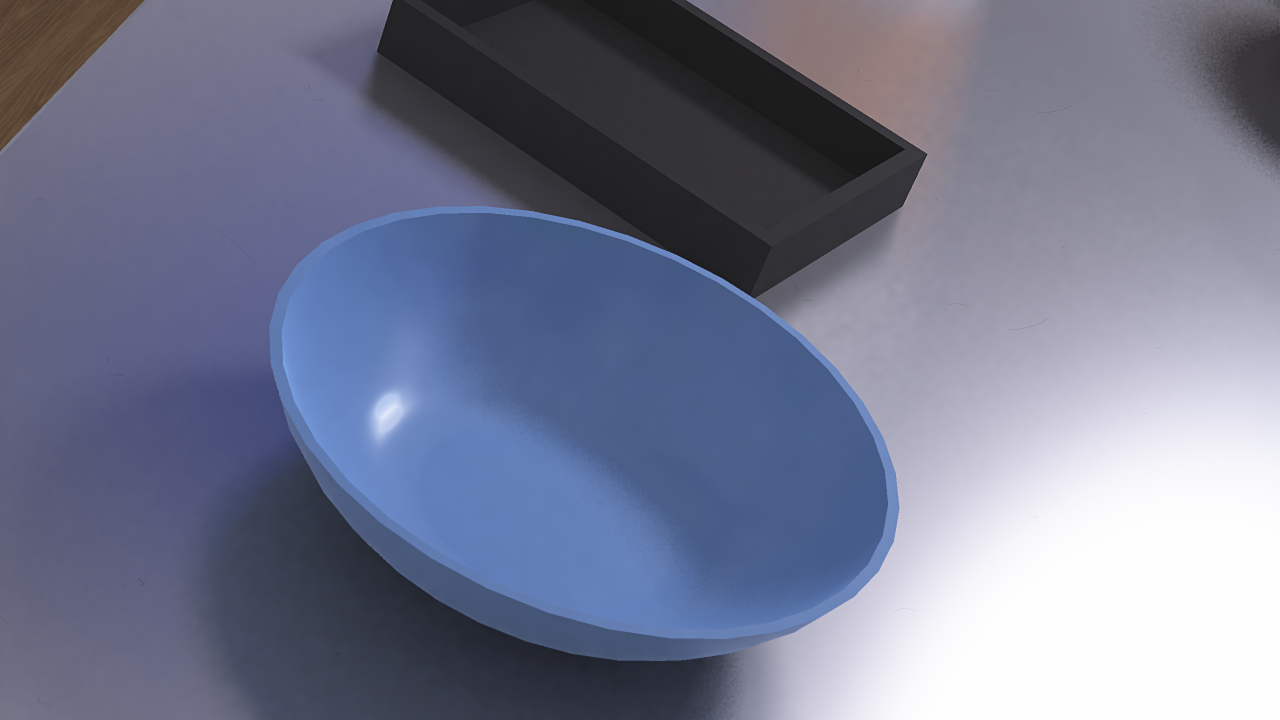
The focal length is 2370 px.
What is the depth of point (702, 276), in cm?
64.3
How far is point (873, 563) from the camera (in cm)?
56.6
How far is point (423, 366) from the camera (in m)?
0.620
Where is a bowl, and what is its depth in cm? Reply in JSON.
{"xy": [579, 434], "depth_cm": 63.0}
